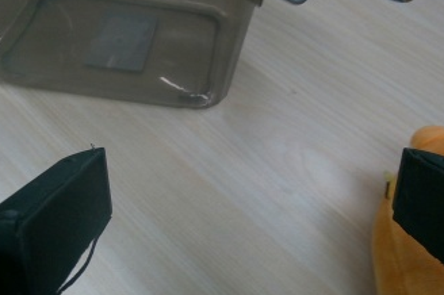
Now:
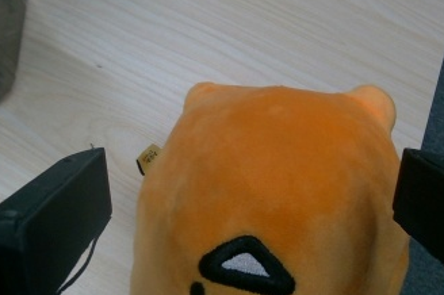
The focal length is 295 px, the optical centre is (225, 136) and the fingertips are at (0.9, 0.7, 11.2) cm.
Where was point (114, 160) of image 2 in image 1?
[311, 179]
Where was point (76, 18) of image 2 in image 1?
[272, 48]
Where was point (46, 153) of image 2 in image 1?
[250, 158]
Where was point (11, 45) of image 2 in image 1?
[225, 58]
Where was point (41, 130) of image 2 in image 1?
[246, 137]
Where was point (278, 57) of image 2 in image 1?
out of view
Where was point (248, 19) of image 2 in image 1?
[422, 77]
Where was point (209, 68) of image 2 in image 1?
[390, 114]
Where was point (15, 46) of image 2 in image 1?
[230, 61]
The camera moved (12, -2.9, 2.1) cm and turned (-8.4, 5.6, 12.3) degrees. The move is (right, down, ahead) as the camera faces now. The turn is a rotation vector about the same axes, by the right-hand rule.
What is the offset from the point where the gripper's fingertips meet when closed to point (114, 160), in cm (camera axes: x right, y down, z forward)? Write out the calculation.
Same point in image 1: (311, 179)
Lens distortion: small
Without the rotation = (311, 179) rotated by (8.4, -5.6, -12.3) degrees = (283, 120)
Shift in x = 283 − 114 = 169 px
Pixels from centre = 283 − 225 = 58 px
Depth = (focal length × move right − pixels from centre × move ahead) ÷ shift = (295 × 12 − 58 × 2.1) ÷ 169 = (3540 − 121.8) ÷ 169 = 3418.2 ÷ 169 = 20.2 cm
Right of the camera = (x − centre x) × depth ÷ focal length = (114 − 225) × 20.2 ÷ 295 = -7.6 cm
Down from the camera = (y − centre y) × depth ÷ focal length = (160 − 136) × 20.2 ÷ 295 = 1.6 cm
Offset = (right, down, depth) − fingertips = (-7.6, 1.6, 20.2) − (0.9, 0.7, 11.2) = (-8.5, 0.9, 9.0) cm
Between the fingers? no
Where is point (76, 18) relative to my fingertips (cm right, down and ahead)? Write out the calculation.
Same point in image 1: (272, 48)
Lens distortion: small
Without the rotation = (272, 48) rotated by (8.4, -5.6, -12.3) degrees = (219, -6)
Shift in x = 219 − 76 = 143 px
Pixels from centre = 219 − 225 = -6 px
Depth = (focal length × move right − pixels from centre × move ahead) ÷ shift = (295 × 12 − (-6) × 2.1) ÷ 143 = (3540 − (-12.6)) ÷ 143 = 3552.6 ÷ 143 = 24.8 cm
Right of the camera = (x − centre x) × depth ÷ focal length = (76 − 225) × 24.8 ÷ 295 = -12.5 cm
Down from the camera = (y − centre y) × depth ÷ focal length = (18 − 136) × 24.8 ÷ 295 = -9.9 cm
Offset = (right, down, depth) − fingertips = (-12.5, -9.9, 24.8) − (0.9, 0.7, 11.2) = (-13.4, -10.6, 13.6) cm
Between the fingers? no
